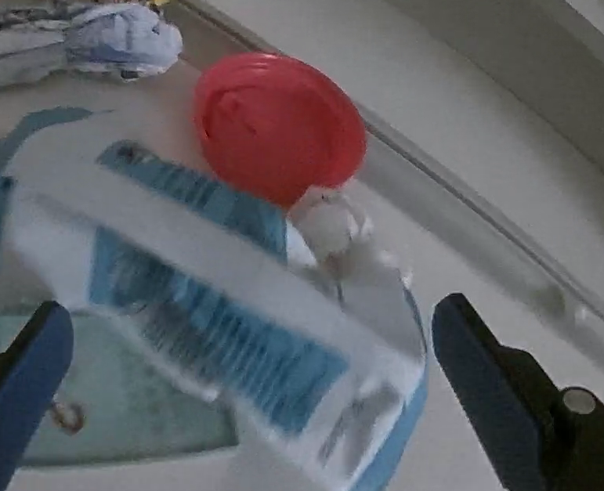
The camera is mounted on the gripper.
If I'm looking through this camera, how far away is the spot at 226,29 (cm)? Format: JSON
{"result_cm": 26.4}
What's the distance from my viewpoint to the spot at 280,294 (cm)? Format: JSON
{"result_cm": 11.6}
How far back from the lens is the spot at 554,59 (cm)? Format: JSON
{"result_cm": 33.8}
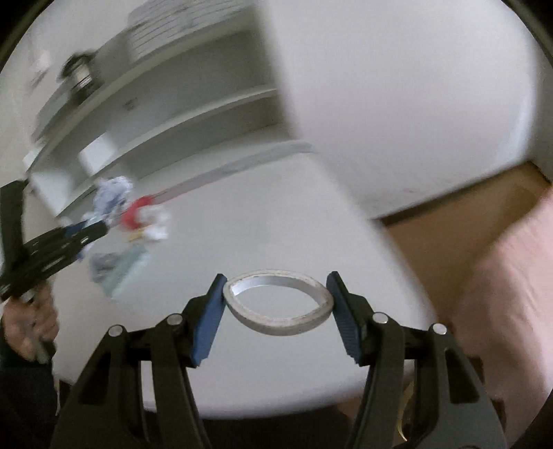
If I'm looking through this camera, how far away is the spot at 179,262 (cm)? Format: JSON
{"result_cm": 26.6}
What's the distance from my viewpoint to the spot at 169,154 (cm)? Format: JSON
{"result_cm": 52.9}
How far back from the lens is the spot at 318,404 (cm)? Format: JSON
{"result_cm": 12.1}
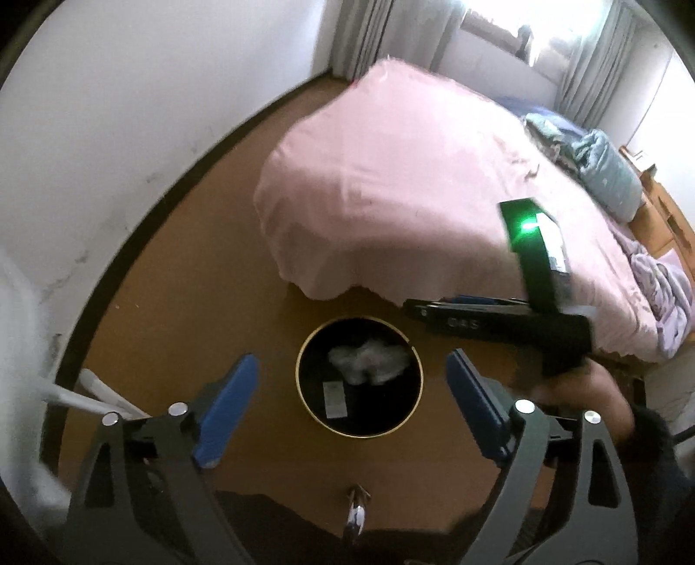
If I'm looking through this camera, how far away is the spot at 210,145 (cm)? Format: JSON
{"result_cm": 95.5}
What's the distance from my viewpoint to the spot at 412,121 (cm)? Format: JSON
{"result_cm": 74.6}
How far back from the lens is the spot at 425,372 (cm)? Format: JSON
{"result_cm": 73.1}
